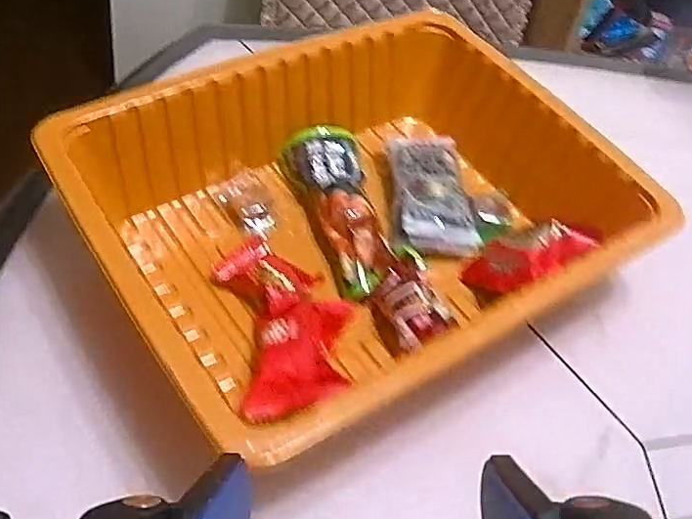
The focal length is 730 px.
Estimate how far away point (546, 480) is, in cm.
32.9
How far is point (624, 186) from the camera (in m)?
0.38
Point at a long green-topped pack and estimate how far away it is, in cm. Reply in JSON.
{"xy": [343, 207], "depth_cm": 37.6}
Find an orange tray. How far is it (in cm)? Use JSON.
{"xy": [510, 110], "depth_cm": 42.5}
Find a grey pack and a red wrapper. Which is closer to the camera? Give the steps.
Grey pack: at (433, 197), depth ≈ 39.9 cm
Red wrapper: at (289, 349), depth ≈ 31.6 cm
Comparison: 31.6 < 39.9
Answer: red wrapper
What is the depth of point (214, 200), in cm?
40.2
